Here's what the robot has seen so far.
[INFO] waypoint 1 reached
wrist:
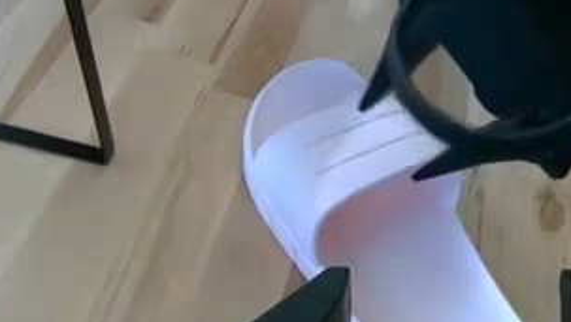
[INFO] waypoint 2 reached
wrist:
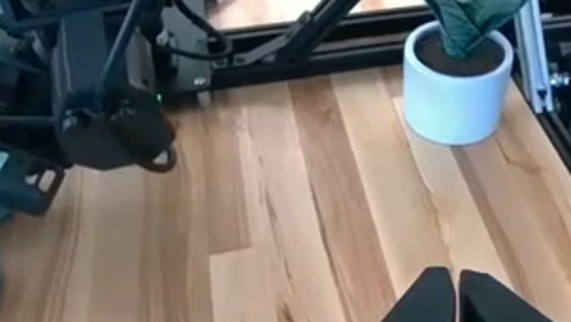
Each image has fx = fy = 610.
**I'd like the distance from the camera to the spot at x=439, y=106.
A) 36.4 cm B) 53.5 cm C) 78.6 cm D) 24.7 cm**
B

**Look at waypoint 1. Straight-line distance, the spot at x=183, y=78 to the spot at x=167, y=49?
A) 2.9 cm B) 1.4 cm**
A

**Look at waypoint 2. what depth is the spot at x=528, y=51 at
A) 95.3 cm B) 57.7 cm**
B

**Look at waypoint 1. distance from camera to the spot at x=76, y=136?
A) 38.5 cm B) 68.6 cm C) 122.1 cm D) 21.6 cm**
A

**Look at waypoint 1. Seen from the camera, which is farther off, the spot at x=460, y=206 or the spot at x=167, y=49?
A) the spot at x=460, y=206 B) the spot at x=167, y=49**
B

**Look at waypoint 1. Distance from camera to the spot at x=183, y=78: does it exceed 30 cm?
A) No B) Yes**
B

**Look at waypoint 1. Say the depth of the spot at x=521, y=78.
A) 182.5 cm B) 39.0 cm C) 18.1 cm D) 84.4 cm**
C

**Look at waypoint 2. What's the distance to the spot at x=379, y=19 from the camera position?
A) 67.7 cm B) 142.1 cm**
A

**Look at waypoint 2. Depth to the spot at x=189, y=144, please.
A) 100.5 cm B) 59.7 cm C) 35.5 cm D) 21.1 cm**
B

